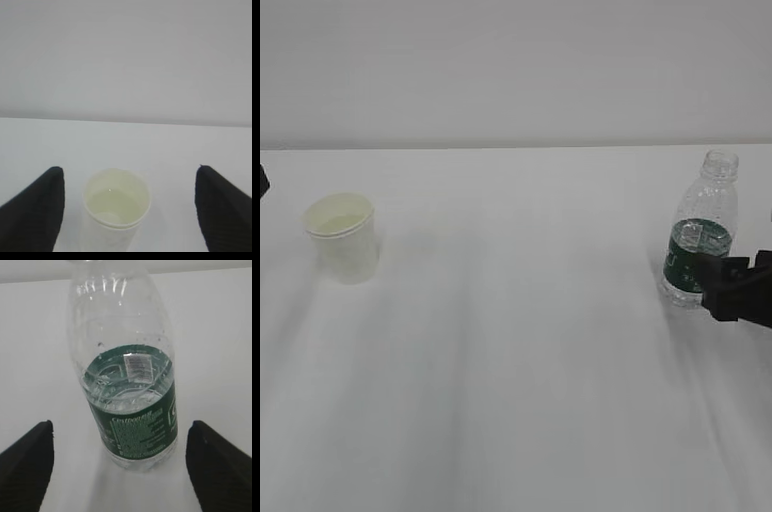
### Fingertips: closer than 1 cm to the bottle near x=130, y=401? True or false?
false

